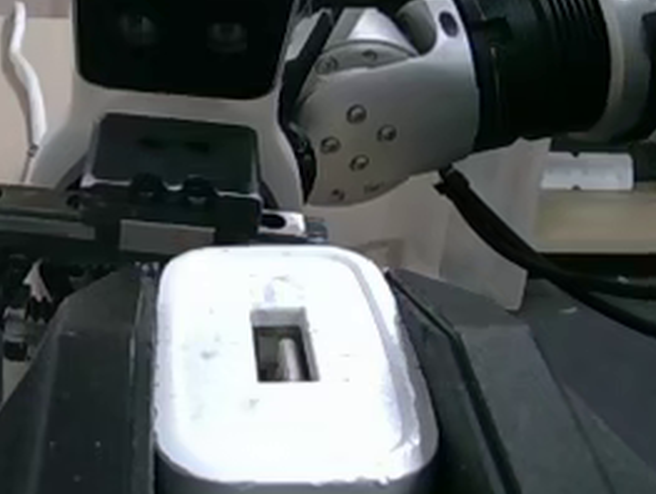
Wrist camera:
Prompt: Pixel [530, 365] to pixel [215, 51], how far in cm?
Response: Roughly 12.0 cm in a straight line.

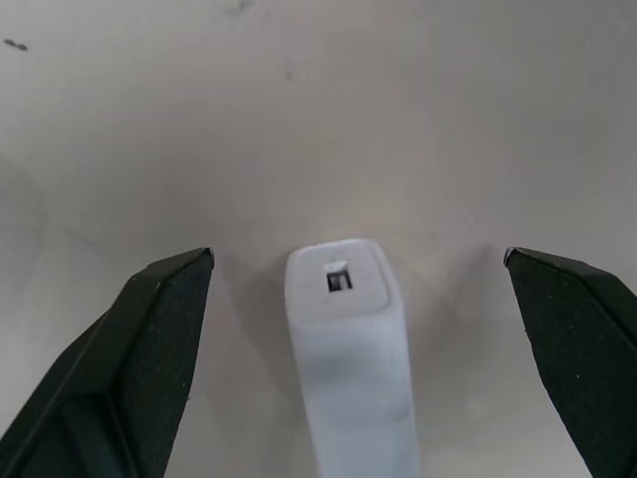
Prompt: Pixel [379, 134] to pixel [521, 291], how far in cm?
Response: Roughly 4.7 cm in a straight line.

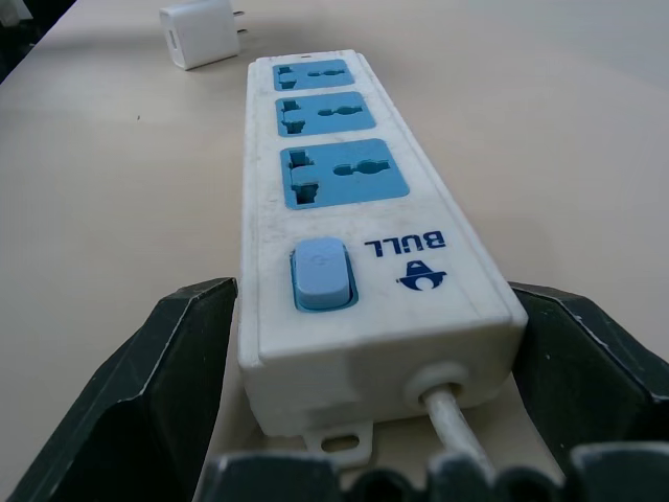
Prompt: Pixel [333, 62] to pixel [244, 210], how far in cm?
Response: Roughly 10.0 cm in a straight line.

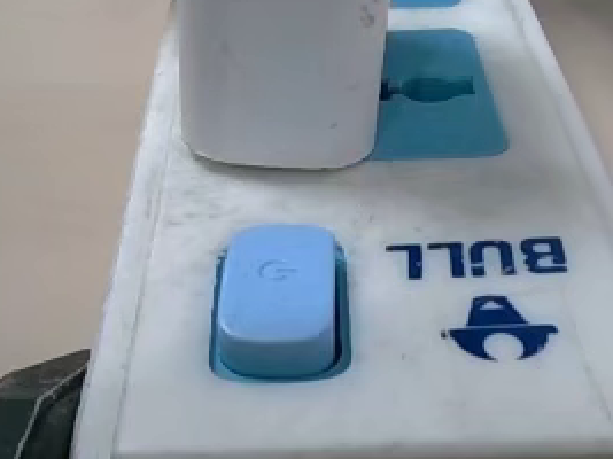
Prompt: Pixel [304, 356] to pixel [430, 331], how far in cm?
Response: Roughly 1.3 cm in a straight line.

